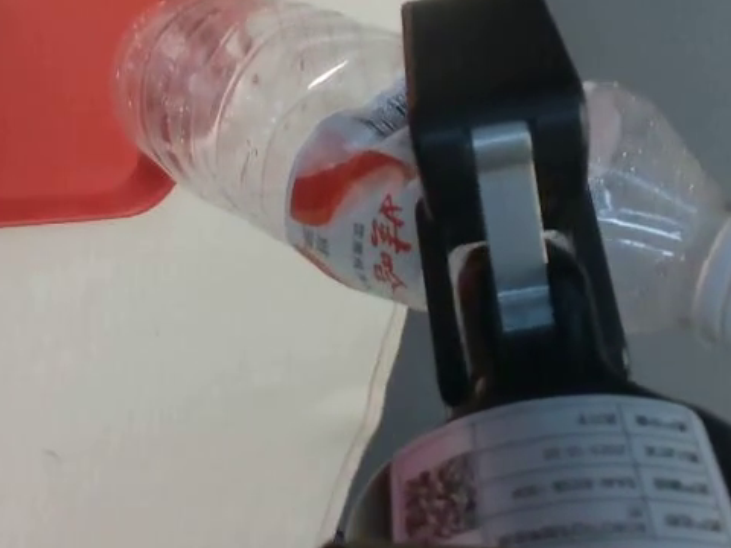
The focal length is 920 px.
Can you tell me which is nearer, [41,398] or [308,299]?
[41,398]

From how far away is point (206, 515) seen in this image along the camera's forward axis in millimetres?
658

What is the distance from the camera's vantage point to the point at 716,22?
1061 millimetres

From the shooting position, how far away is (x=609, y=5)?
1139mm

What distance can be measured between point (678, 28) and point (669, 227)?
958mm

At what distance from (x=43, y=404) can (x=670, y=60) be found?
0.849 metres

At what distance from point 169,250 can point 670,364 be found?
71.0cm

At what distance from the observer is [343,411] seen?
718 millimetres

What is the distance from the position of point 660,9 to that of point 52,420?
87.1cm

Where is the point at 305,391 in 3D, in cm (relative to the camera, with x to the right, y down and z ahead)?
(-4.4, 8.6, 67.5)

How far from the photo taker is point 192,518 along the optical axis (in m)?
0.649

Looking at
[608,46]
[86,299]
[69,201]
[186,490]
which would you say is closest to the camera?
[69,201]

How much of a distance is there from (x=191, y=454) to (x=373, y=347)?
165 mm

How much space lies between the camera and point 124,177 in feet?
1.620

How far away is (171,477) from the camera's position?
0.617 metres

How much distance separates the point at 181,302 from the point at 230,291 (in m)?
0.036

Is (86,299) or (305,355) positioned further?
(305,355)

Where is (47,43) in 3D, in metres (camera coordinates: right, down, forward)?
(-0.148, -0.108, 0.437)

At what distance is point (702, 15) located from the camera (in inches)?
42.23

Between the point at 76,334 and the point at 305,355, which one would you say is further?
the point at 305,355

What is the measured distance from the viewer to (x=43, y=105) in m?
0.448

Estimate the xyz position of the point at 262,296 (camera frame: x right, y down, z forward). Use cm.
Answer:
(-6.7, 1.4, 60.6)

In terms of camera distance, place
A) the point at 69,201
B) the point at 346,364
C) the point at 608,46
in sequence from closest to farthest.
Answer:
1. the point at 69,201
2. the point at 346,364
3. the point at 608,46
